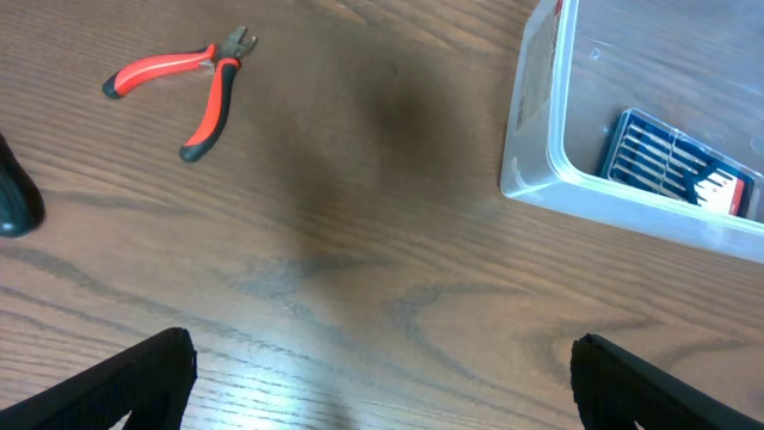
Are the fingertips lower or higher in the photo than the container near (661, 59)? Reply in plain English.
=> The fingertips are lower in the photo.
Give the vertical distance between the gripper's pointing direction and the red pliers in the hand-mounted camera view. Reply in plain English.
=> About 5.4 cm up.
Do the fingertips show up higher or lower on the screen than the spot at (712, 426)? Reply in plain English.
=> In the image, the fingertips appear higher than the spot at (712, 426).
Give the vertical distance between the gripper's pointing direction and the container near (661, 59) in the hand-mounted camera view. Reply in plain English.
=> About 4.7 cm up.
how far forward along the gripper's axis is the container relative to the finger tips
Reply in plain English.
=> I'd say 30.3 cm.
